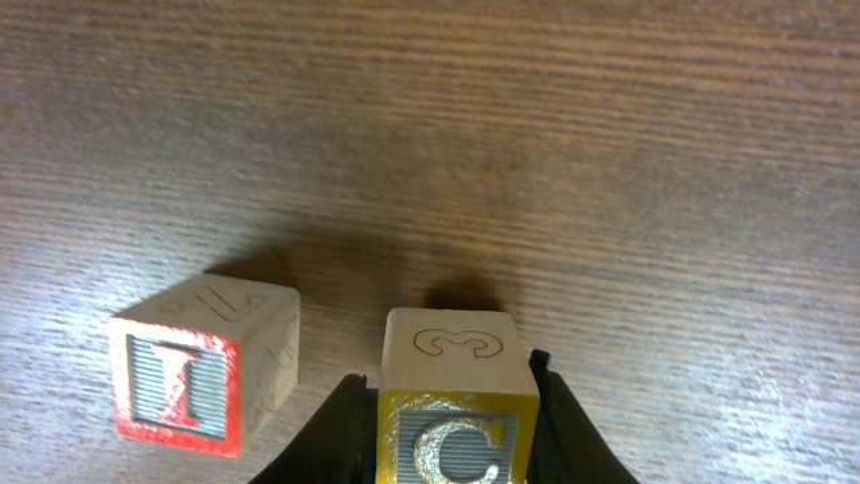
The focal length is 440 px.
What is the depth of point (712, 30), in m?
0.09
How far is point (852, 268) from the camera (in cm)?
9.7
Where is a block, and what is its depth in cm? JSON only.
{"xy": [204, 342], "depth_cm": 8.9}
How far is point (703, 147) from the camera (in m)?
0.10
